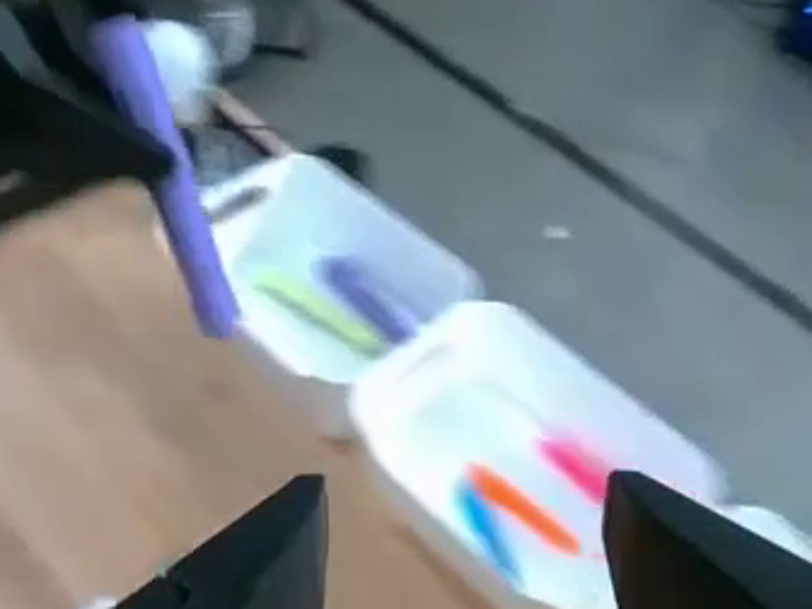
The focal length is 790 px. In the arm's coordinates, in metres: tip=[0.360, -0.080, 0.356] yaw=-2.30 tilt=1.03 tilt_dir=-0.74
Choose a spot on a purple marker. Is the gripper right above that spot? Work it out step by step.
Purple marker: at (126, 59)
Spot straight below the gripper: below the image
Gap right in the image ≈ -0.111 m
Gap up in the image ≈ 0.214 m
Image right, in the arm's axes = (cos(yaw), sin(yaw)) = (cos(-2.30), sin(-2.30)) = (-0.666, -0.746)
Image up, in the arm's axes = (-sin(yaw), cos(yaw)) = (0.746, -0.666)
Move = gap right × image right + gap up × image up = -0.111 × (-0.666, -0.746) + 0.214 × (0.746, -0.666) = (0.234, -0.060) m
Target = tip + move = (0.360, -0.080) + (0.234, -0.060) = (0.594, -0.140) m
Distance to move = √(0.234² + (-0.060)²) = 0.242 m
Lined up (within 0.02 m)? 0.242 ≥ 0.02, so no
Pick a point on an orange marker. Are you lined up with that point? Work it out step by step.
Orange marker: at (501, 494)
Spot straight below the gripper: below the image
Gap right in the image ≈ 0.066 m
Gap up in the image ≈ 0.209 m
Image right, in the arm's axes = (cos(yaw), sin(yaw)) = (cos(-2.30), sin(-2.30)) = (-0.666, -0.746)
Image up, in the arm's axes = (-sin(yaw), cos(yaw)) = (0.746, -0.666)
Move = gap right × image right + gap up × image up = 0.066 × (-0.666, -0.746) + 0.209 × (0.746, -0.666) = (0.112, -0.188) m
Target = tip + move = (0.360, -0.080) + (0.112, -0.188) = (0.472, -0.268) m
Distance to move = √(0.112² + (-0.188)²) = 0.219 m
Lined up (within 0.02 m)? 0.219 ≥ 0.02, so no
